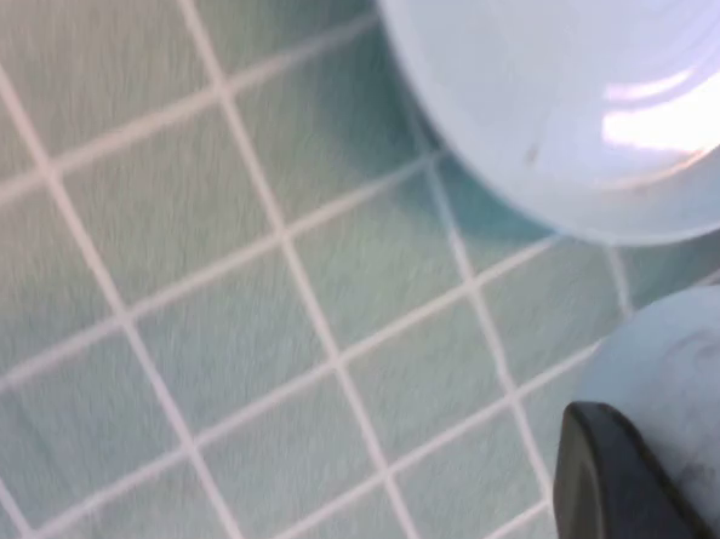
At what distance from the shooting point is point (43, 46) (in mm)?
176

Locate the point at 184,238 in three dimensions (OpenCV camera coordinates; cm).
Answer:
(-4.6, -0.8, 19.4)

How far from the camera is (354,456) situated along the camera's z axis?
0.720 ft

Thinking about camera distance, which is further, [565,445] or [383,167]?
[383,167]

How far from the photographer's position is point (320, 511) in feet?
0.717

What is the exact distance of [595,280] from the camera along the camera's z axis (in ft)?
0.777

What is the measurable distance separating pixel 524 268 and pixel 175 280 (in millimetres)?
105

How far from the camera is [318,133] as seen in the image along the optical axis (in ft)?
0.659

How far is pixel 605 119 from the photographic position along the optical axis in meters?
0.227

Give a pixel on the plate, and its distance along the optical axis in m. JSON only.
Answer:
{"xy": [567, 85], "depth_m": 0.222}

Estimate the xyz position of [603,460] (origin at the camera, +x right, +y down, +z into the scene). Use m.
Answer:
(0.031, 0.024, 0.095)

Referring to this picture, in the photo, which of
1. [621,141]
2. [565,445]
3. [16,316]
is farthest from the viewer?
[621,141]

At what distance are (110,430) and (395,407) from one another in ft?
0.265

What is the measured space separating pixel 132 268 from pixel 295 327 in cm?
4.7

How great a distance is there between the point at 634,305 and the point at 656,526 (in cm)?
17.4

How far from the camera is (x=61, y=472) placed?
19.3 cm

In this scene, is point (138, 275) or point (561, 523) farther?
point (138, 275)

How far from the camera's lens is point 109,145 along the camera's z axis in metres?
0.184
